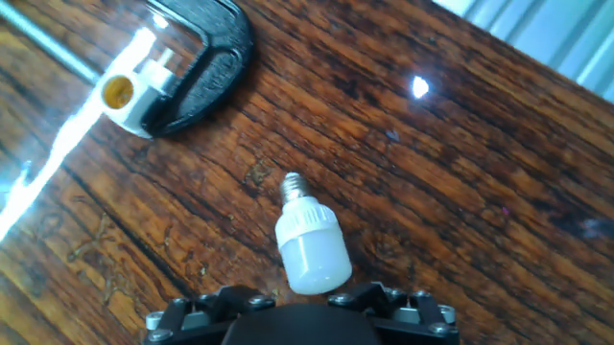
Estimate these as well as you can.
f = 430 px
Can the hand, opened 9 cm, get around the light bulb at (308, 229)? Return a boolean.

True

